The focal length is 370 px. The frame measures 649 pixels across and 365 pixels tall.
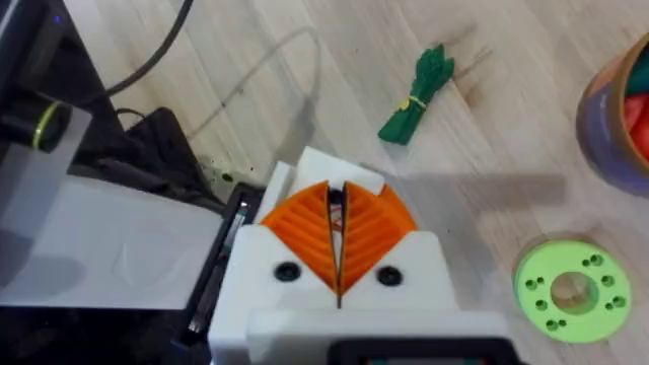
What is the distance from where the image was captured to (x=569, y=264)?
1.063 ft

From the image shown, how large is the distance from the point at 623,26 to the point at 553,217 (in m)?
0.182

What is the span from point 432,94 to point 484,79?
5.2 cm

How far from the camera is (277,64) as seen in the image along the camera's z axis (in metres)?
0.412

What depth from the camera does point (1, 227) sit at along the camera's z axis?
0.139 m

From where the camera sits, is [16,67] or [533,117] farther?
[533,117]

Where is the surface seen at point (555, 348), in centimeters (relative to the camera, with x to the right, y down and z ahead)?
(21.0, 15.9, 34.4)

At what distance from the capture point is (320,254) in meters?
0.151

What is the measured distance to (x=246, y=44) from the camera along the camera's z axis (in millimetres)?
422

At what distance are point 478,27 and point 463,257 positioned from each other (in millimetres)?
225

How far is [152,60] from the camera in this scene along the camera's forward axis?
299 millimetres

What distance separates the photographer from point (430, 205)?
1.219ft

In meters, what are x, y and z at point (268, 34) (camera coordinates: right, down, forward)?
(-0.068, -0.160, 0.416)

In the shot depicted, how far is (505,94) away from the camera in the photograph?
35.6cm

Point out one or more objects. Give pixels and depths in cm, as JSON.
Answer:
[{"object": "bucket", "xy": [618, 112], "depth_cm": 25.2}, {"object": "dark green vegetable", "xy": [417, 96], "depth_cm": 35.4}, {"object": "holder", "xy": [325, 165], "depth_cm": 20.5}, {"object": "bright green disc", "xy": [568, 289], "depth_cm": 34.0}]

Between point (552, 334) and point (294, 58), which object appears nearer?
point (552, 334)

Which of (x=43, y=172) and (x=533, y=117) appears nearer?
(x=43, y=172)

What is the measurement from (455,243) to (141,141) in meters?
0.370
